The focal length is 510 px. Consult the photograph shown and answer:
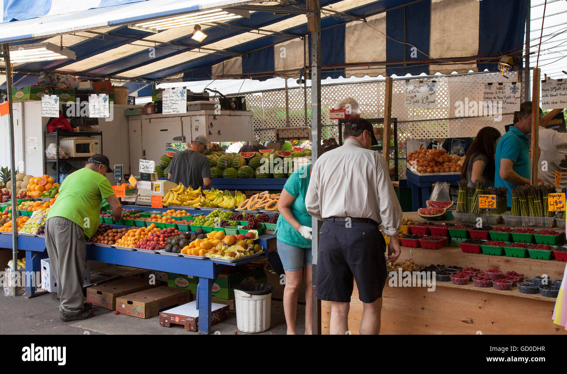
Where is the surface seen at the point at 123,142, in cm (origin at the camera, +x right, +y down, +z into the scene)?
(-368, -103, 1170)

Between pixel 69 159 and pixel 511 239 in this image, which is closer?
pixel 511 239

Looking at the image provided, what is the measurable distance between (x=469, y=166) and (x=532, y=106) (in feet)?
3.09

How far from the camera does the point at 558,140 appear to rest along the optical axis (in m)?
7.04

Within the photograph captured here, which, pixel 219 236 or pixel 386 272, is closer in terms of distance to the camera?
pixel 386 272

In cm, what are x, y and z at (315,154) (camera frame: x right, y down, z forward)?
(24, -24, 379)

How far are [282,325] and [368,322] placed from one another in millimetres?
1794

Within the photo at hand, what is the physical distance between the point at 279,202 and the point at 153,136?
25.4ft

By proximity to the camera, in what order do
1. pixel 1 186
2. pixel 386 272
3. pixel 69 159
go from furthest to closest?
pixel 69 159, pixel 1 186, pixel 386 272

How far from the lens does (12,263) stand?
6496 millimetres

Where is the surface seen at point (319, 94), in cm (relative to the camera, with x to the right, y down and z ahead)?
(26, -68, 371)

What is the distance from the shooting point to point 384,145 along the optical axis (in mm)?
4805

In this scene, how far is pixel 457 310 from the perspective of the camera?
381 centimetres

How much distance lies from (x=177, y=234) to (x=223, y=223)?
521 mm

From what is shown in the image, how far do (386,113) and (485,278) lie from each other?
1.79 metres

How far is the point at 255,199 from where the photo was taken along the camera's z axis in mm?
6172

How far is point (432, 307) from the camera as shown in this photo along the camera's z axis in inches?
154

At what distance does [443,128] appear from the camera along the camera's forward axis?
11258 millimetres

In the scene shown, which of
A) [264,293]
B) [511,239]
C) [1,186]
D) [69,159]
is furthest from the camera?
[69,159]

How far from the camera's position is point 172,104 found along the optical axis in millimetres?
6238

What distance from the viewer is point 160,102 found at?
431 inches

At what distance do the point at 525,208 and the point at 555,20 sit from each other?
23.3 feet
